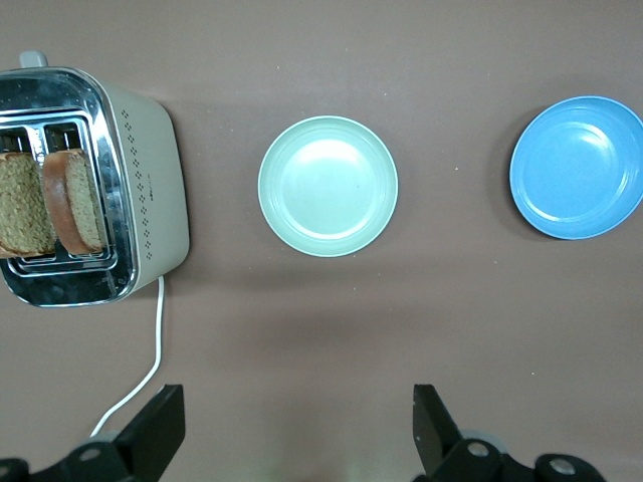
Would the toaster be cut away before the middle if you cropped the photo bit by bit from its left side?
yes
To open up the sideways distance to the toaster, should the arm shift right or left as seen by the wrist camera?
right
